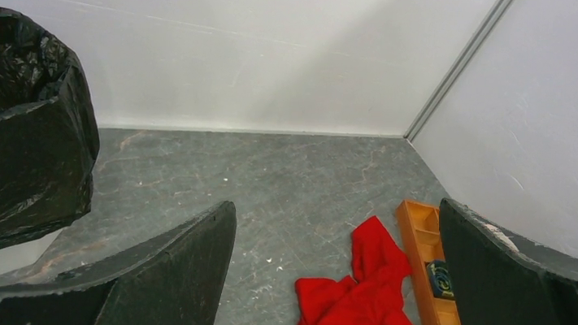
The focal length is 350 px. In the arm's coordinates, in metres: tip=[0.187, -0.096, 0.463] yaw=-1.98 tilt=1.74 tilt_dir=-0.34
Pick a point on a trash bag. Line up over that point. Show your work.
Trash bag: at (44, 131)
Going straight down, the gripper lands: below the image
Offset right in the image ≈ -0.234 m
Offset up in the image ≈ 0.184 m
Image right, in the arm's axes = (cos(yaw), sin(yaw)) = (cos(-1.98), sin(-1.98)) = (-0.398, -0.917)
Image up, in the arm's axes = (-sin(yaw), cos(yaw)) = (0.917, -0.398)
Move = offset right · image right + offset up · image up = -0.234 · (-0.398, -0.917) + 0.184 · (0.917, -0.398) = (0.262, 0.141) m
Goal = tip + move = (0.187, -0.096) + (0.262, 0.141) = (0.449, 0.045) m
Distance to move = √(0.262² + 0.141²) = 0.298 m
Lined up before moving (within 0.02 m)? 0.298 ≥ 0.02, so no
